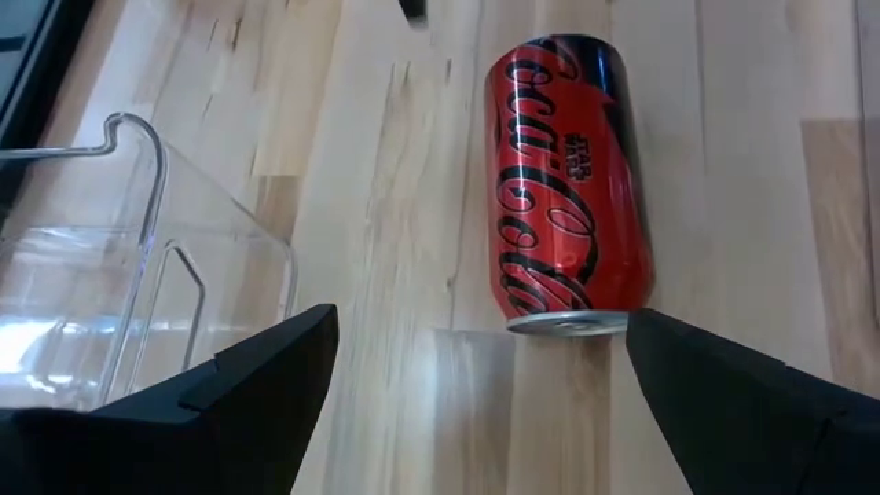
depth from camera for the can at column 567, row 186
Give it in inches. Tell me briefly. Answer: The can at column 567, row 186 sits 6.4 in from the camera.
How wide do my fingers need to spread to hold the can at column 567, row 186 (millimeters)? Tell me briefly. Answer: The physical width of the can at column 567, row 186 comes out to 57 mm.
